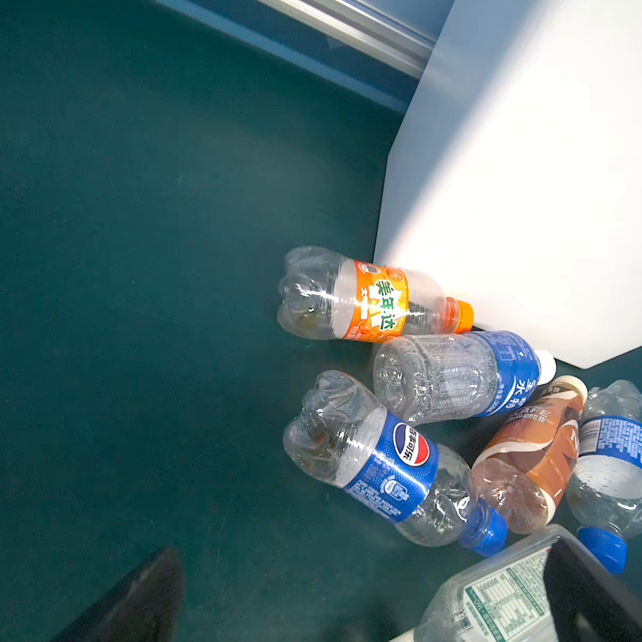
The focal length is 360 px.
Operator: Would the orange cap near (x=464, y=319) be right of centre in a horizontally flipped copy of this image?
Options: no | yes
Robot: no
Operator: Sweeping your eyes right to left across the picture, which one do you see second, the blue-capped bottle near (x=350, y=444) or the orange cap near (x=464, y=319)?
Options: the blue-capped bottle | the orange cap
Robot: the blue-capped bottle
